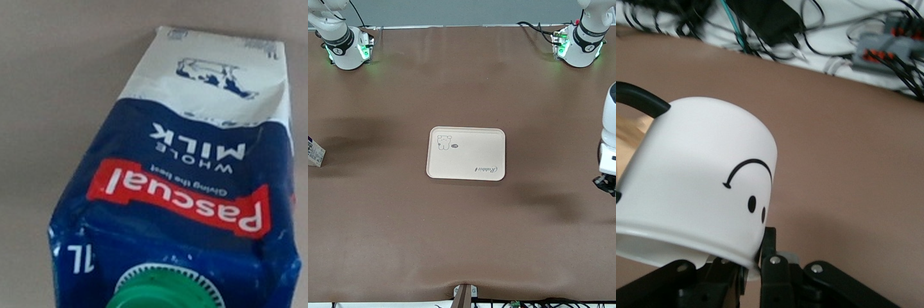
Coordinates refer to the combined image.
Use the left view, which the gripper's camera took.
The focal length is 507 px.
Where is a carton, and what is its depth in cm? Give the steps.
Position in the image: (179, 260)
Edge pixels: (50, 221), (298, 254)
Size in pixels = sqrt((298 - 50)^2 + (254 - 221)^2) = 250 px
True size ≈ 6.8 cm
Depth = focal length * true size / size in pixels = 507 * 6.8 / 250 = 13.8 cm
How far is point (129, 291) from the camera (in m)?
0.126
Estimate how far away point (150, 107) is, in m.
0.195
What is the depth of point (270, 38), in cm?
29.8
